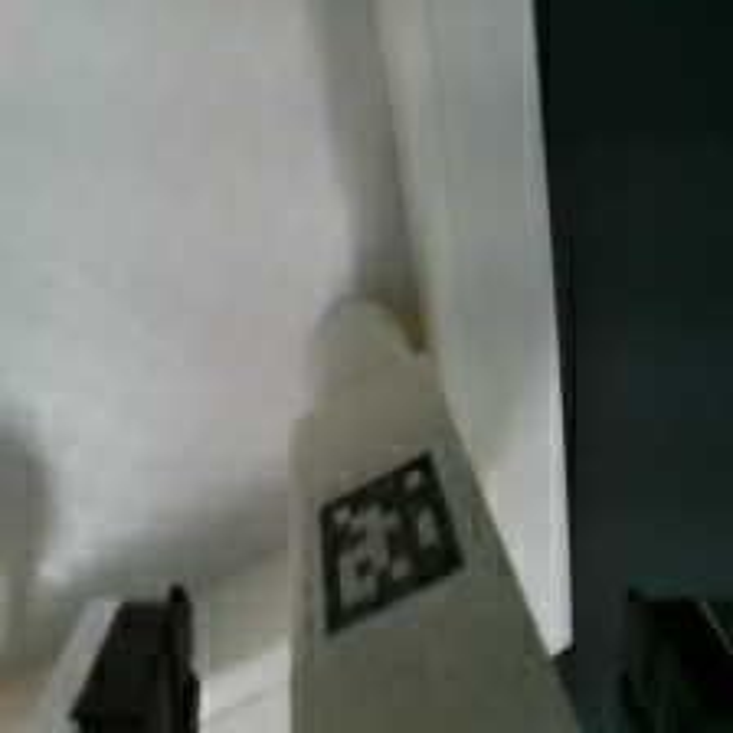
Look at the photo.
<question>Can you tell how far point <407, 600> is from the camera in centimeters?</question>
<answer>It's 7.4 centimeters away.</answer>
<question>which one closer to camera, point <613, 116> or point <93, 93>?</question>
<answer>Point <93, 93> is nearer the lens.</answer>
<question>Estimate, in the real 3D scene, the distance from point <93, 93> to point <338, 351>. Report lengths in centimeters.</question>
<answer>6.4 centimeters</answer>
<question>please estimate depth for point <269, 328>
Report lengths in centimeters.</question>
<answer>Point <269, 328> sits about 13.3 centimeters away.</answer>
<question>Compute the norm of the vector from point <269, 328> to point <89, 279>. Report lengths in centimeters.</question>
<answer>About 4.3 centimeters.</answer>
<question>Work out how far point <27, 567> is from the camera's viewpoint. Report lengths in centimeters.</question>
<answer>Its depth is about 13.6 centimeters.</answer>
